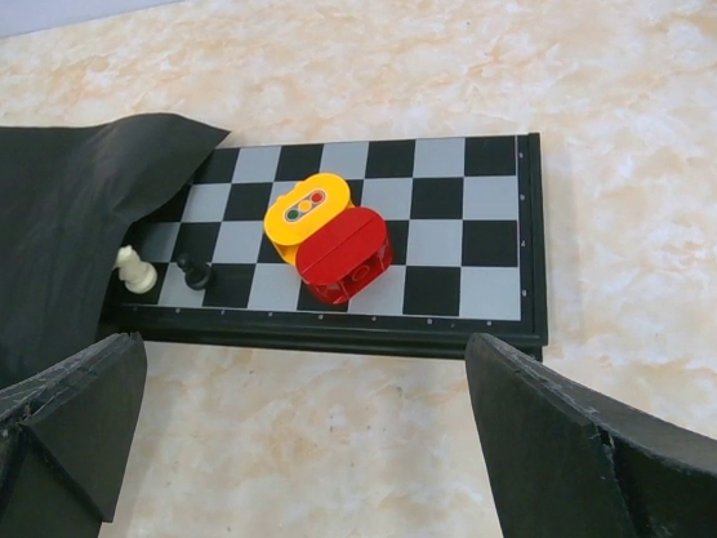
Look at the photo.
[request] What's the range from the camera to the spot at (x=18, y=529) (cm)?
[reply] approx. 8.2 centimeters
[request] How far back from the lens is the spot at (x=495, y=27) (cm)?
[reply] approx. 51.2 centimeters
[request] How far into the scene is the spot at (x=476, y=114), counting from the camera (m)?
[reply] approx. 0.471 meters
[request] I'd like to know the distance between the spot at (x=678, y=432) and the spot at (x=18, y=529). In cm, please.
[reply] approx. 10.3 centimeters
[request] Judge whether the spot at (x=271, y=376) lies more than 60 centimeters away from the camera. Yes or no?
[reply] no
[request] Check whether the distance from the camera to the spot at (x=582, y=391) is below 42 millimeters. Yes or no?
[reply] no
